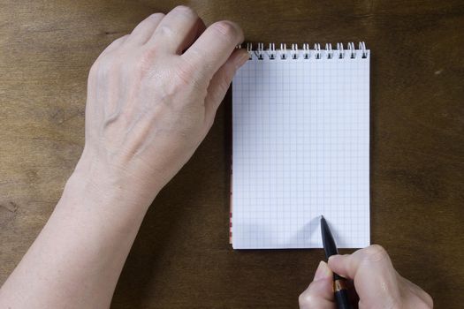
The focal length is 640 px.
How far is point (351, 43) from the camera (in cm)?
47.7
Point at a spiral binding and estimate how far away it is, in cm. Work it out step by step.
Location: (307, 51)
Edges: (238, 48), (368, 51)
Size in the image = sqrt((368 - 238)^2 + (51 - 48)^2) = 130 px
True size ≈ 9.7 cm
Depth = focal length * true size / size in the image = 640 * 9.7 / 130 = 47.8 cm
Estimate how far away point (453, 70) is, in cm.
47.8
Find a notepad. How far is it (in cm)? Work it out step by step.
Location: (300, 147)
Edges: (292, 246), (308, 45)
Size in the image = sqrt((308 - 292)^2 + (246 - 45)^2) = 202 px
True size ≈ 15.1 cm
Depth = focal length * true size / size in the image = 640 * 15.1 / 202 = 47.8 cm
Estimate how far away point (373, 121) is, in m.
0.481
